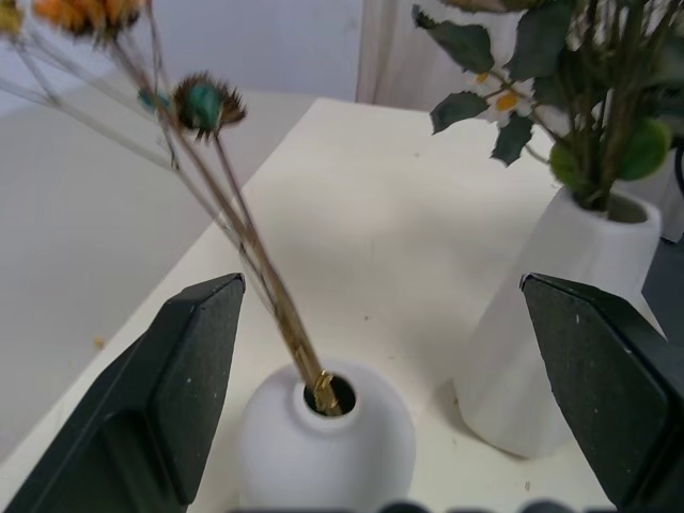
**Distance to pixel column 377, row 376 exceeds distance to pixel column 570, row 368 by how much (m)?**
0.097 metres

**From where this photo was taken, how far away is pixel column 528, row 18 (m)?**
0.151 metres

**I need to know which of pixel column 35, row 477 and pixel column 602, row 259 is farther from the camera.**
Pixel column 602, row 259

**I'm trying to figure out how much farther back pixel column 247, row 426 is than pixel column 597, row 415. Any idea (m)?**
0.090 metres

